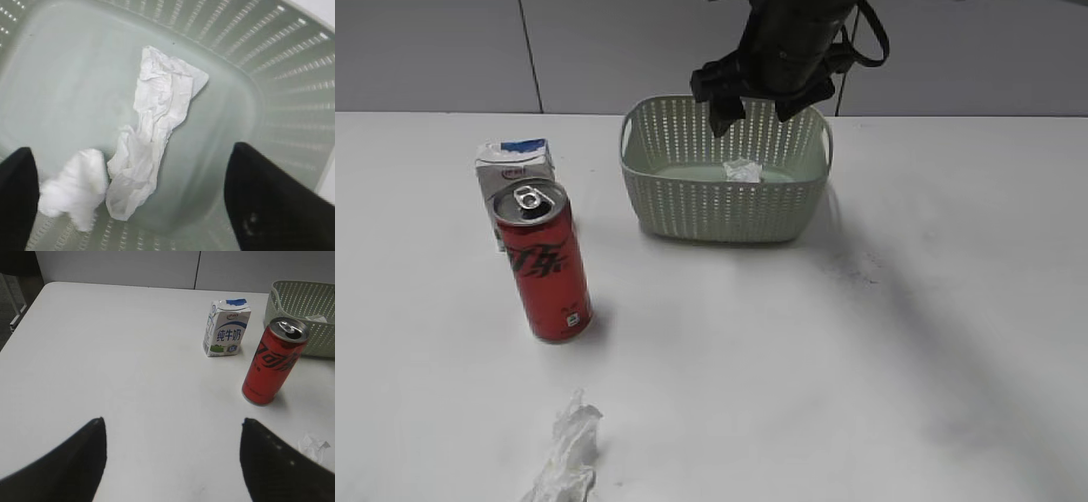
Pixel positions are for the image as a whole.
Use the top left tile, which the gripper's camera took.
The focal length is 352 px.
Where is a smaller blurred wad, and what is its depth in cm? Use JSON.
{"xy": [74, 186], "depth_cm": 22.5}
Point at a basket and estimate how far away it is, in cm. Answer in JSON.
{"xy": [279, 70], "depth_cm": 21.3}
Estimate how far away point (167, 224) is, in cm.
23.6
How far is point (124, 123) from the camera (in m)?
0.242
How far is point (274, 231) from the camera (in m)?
0.087
